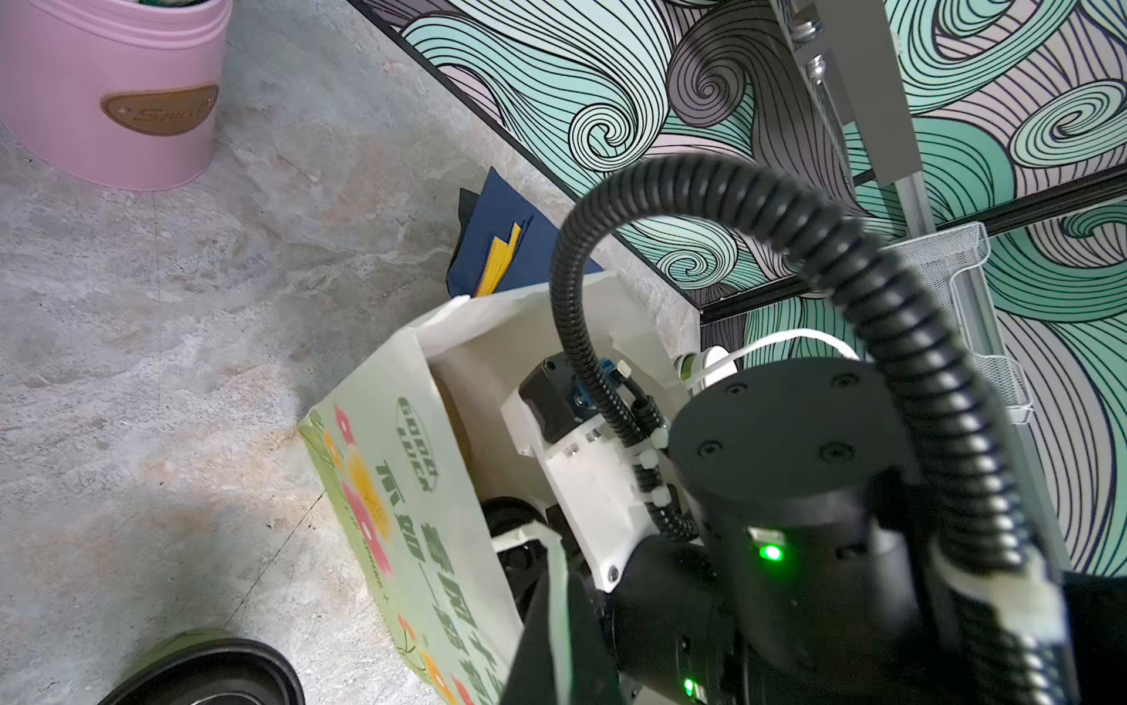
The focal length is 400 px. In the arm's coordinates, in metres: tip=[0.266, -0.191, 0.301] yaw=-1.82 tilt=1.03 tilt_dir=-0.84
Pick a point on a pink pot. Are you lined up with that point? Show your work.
Pink pot: at (111, 69)
Going straight down, the gripper lands at: (285, 535)
Error right in the picture ≈ -0.132 m
Error up in the picture ≈ 0.212 m
Picture right, in the arm's axes = (cos(yaw), sin(yaw)) = (cos(-1.82), sin(-1.82)) = (-0.247, -0.969)
Picture up, in the arm's axes = (-sin(yaw), cos(yaw)) = (0.969, -0.247)
Move = error right × picture right + error up × picture up = -0.132 × (-0.247, -0.969) + 0.212 × (0.969, -0.247) = (0.238, 0.076) m
Goal = tip + move = (0.266, -0.191) + (0.238, 0.076) = (0.504, -0.115) m
Length of the move = √(0.238² + 0.076²) = 0.250 m
Lined up (within 0.02 m)? 0.250 ≥ 0.02, so no
